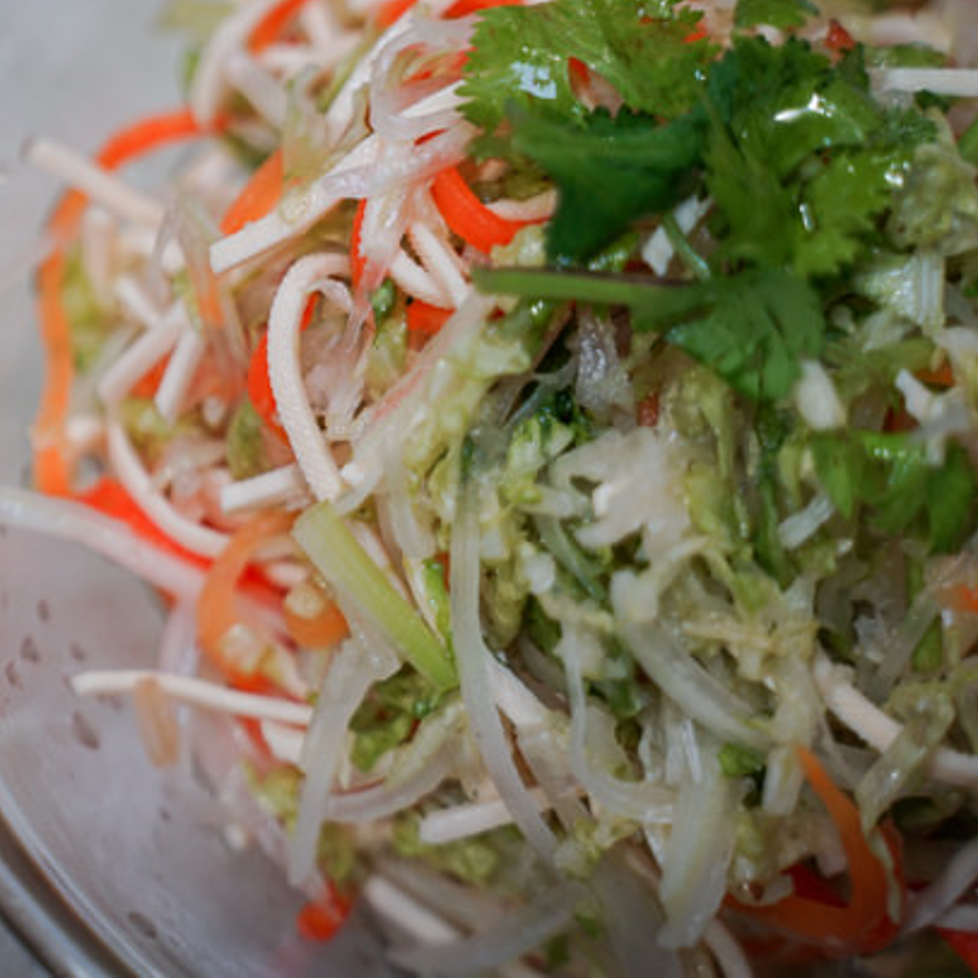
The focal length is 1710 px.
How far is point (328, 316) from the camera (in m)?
0.206
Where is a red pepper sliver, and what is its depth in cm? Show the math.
Location: (51, 297)
Edges: (37, 485), (133, 124)
Apparent size = √((133 − 37)² + (485 − 124)²) = 374 px
Actual size ≈ 5.1 cm
Depth = focal length × actual size ÷ apparent size = 1710 × 5.1 ÷ 374 = 23.3 cm
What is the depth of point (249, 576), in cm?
21.3
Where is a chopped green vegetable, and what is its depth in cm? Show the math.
Location: (372, 591)
Edges: (302, 514), (454, 685)
Apparent size = √((454 − 302)² + (685 − 514)²) = 229 px
Actual size ≈ 2.6 cm
Depth = focal length × actual size ÷ apparent size = 1710 × 2.6 ÷ 229 = 19.4 cm
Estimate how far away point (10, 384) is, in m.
0.233
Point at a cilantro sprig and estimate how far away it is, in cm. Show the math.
Location: (680, 145)
Edges: (487, 10), (844, 270)
Apparent size = √((844 − 487)² + (270 − 10)²) = 442 px
Actual size ≈ 4.7 cm
Depth = focal length × actual size ÷ apparent size = 1710 × 4.7 ÷ 442 = 18.2 cm
